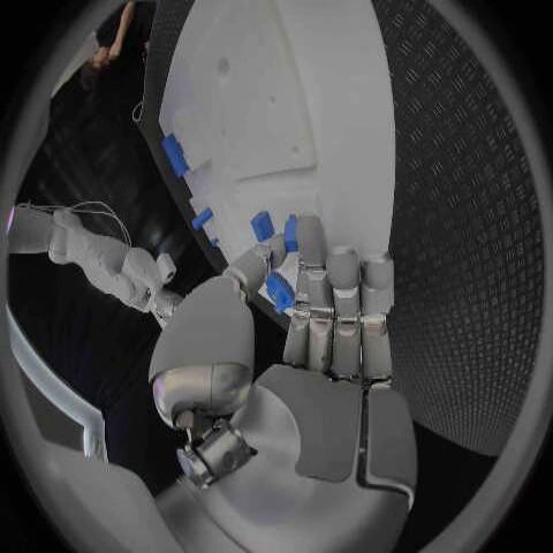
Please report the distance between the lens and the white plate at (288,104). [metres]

0.073

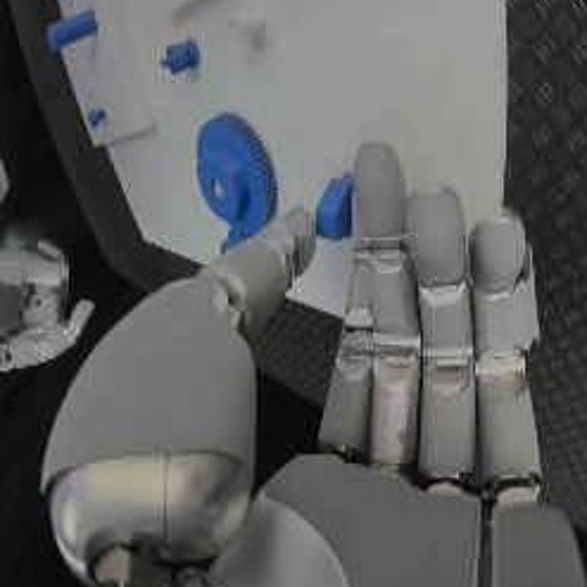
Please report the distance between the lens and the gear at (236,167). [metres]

0.168

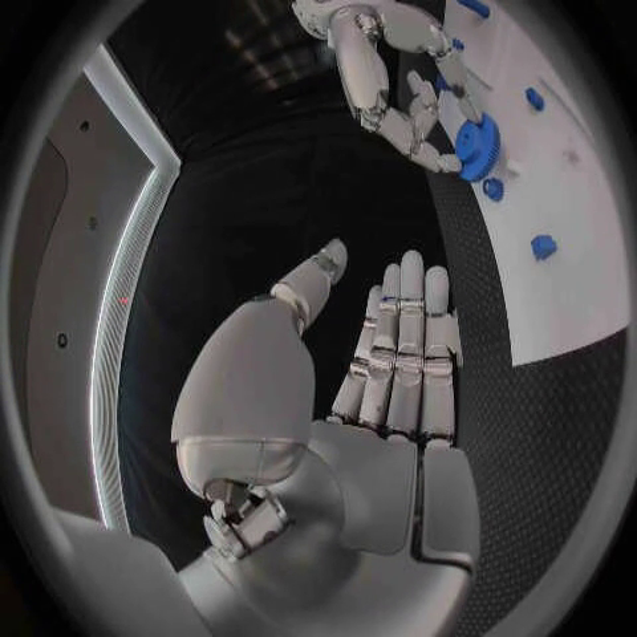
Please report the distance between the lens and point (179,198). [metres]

0.944

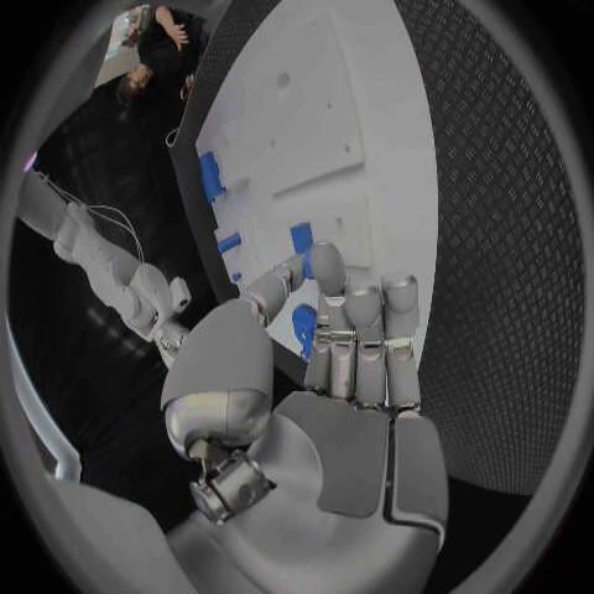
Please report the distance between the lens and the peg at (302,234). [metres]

0.149

